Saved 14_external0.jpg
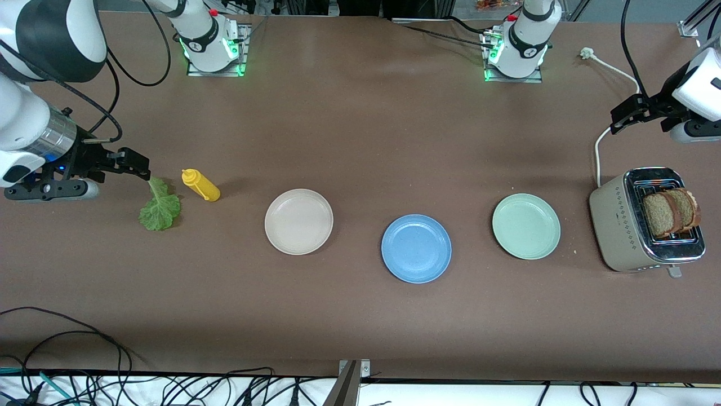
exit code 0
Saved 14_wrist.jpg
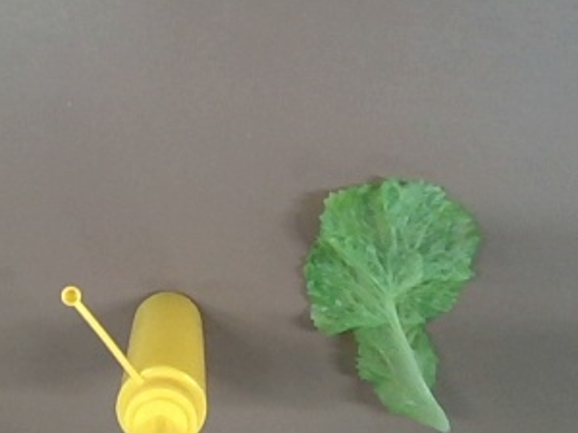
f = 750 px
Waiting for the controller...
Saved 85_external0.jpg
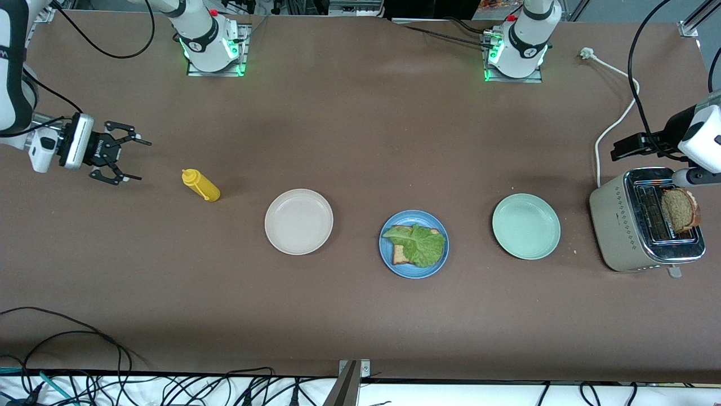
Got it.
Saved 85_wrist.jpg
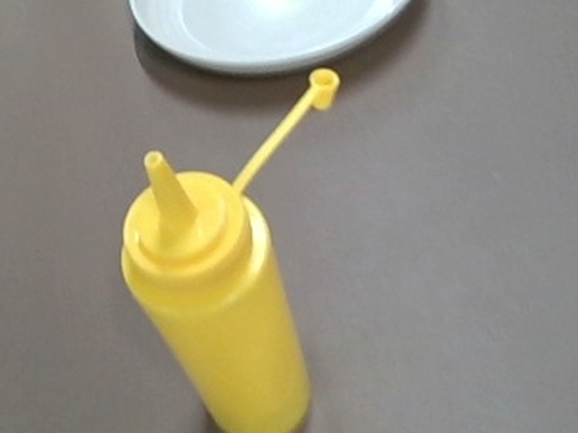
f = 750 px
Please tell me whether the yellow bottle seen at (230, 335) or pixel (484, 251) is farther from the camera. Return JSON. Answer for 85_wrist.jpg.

{"answer": "pixel (484, 251)"}

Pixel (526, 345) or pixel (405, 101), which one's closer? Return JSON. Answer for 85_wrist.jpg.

{"answer": "pixel (526, 345)"}

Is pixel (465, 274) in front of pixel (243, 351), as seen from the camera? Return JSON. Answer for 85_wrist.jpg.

{"answer": false}

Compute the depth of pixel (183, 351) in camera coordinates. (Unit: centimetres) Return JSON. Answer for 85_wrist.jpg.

{"answer_cm": 25.1}

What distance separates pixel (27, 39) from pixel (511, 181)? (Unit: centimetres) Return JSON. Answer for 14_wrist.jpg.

{"answer_cm": 34.0}

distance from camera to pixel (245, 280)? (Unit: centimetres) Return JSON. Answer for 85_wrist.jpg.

{"answer_cm": 22.3}

